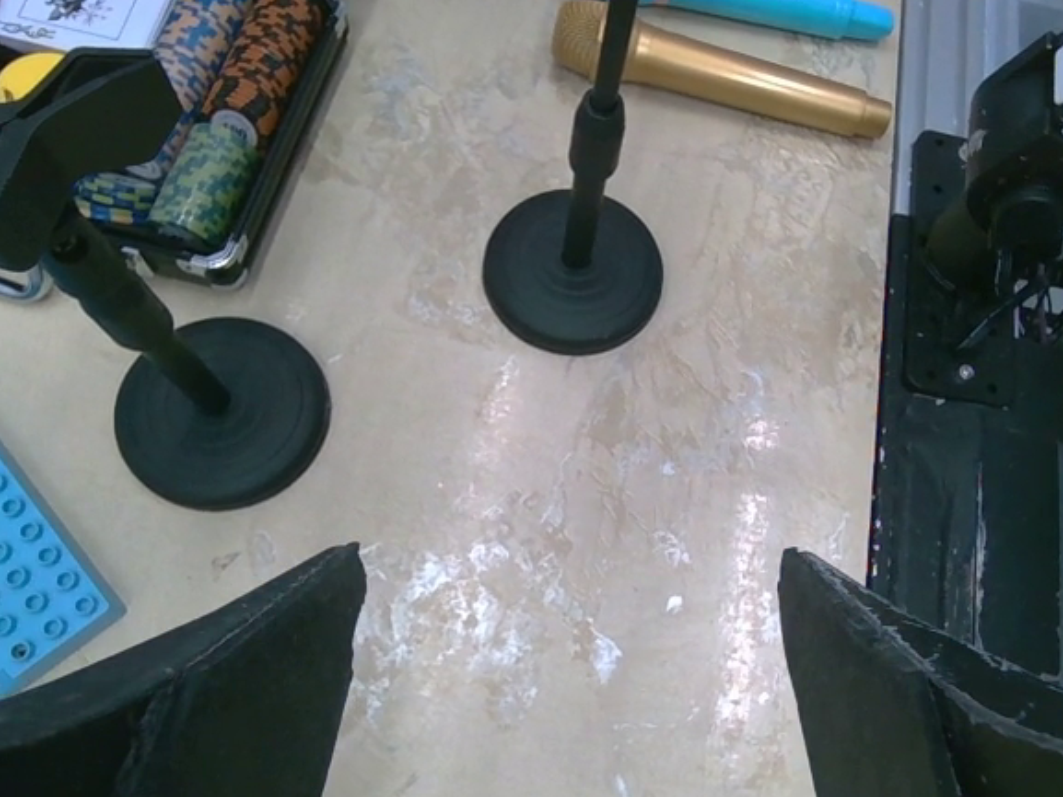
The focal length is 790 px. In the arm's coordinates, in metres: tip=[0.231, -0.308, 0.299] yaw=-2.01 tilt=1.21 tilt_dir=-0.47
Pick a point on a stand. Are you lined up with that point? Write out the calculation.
Stand: at (223, 396)
Going straight down, the gripper lands at: (543, 679)
Offset right in the image ≈ -0.175 m
Offset up in the image ≈ 0.139 m
Image right, in the arm's axes = (cos(yaw), sin(yaw)) = (cos(-2.01), sin(-2.01)) = (-0.425, -0.905)
Image up, in the arm's axes = (-sin(yaw), cos(yaw)) = (0.905, -0.425)
Move = offset right × image right + offset up × image up = -0.175 × (-0.425, -0.905) + 0.139 × (0.905, -0.425) = (0.200, 0.099) m
Goal = tip + move = (0.231, -0.308) + (0.200, 0.099) = (0.431, -0.209) m
Distance to move = √(0.200² + 0.099²) = 0.223 m
Lined up (within 0.02 m)? 0.223 ≥ 0.02, so no
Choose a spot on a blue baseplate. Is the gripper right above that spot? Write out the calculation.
Blue baseplate: at (11, 602)
Going straight down, the gripper lands at: (543, 679)
Offset right in the image ≈ -0.256 m
Offset up in the image ≈ 0.030 m
Image right, in the arm's axes = (cos(yaw), sin(yaw)) = (cos(-2.01), sin(-2.01)) = (-0.425, -0.905)
Image up, in the arm's axes = (-sin(yaw), cos(yaw)) = (0.905, -0.425)
Move = offset right × image right + offset up × image up = -0.256 × (-0.425, -0.905) + 0.030 × (0.905, -0.425) = (0.136, 0.219) m
Goal = tip + move = (0.231, -0.308) + (0.136, 0.219) = (0.367, -0.089) m
Distance to move = √(0.136² + 0.219²) = 0.258 m
Lined up (within 0.02 m)? 0.258 ≥ 0.02, so no
